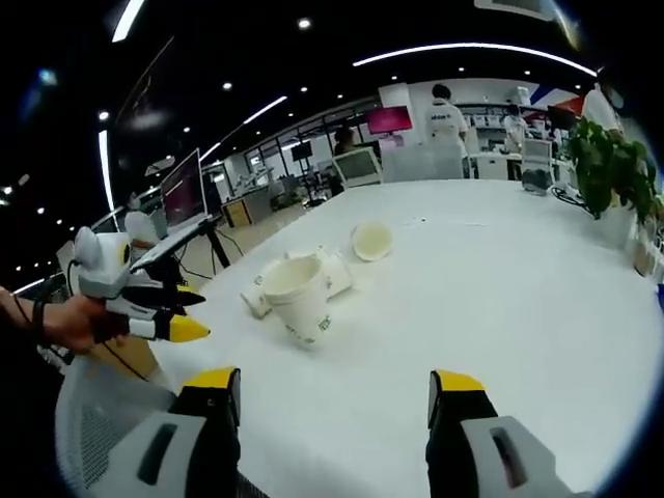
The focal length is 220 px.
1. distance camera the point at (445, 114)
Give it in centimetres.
I'd estimate 161.5 centimetres.
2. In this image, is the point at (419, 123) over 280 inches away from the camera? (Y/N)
N
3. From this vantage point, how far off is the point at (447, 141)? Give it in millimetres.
About 1747 millimetres from the camera.
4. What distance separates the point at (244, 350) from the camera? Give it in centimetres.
Around 28.6 centimetres.
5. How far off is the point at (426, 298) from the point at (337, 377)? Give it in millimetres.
Around 163 millimetres.
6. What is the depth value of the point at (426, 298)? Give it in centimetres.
Somewhere near 28.6 centimetres.
